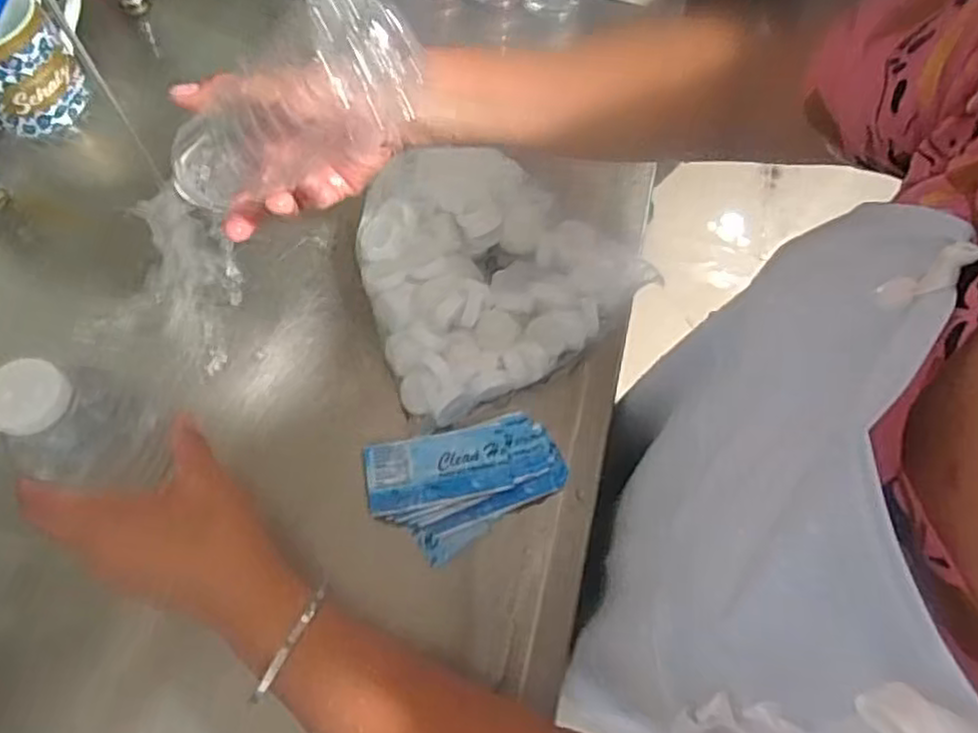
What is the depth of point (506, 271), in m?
0.524
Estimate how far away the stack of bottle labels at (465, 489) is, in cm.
48.9
